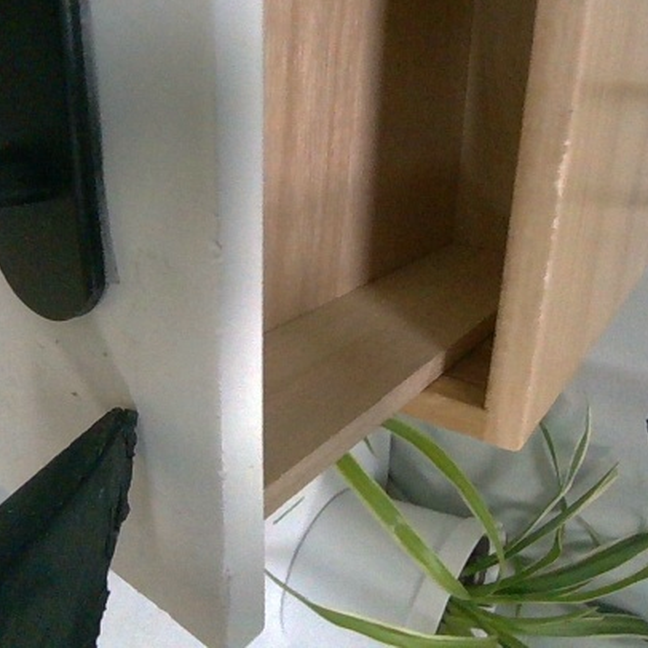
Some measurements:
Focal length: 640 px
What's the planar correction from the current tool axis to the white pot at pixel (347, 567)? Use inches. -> right: 0.5 and down: 14.3
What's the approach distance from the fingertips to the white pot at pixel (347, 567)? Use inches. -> 8.9
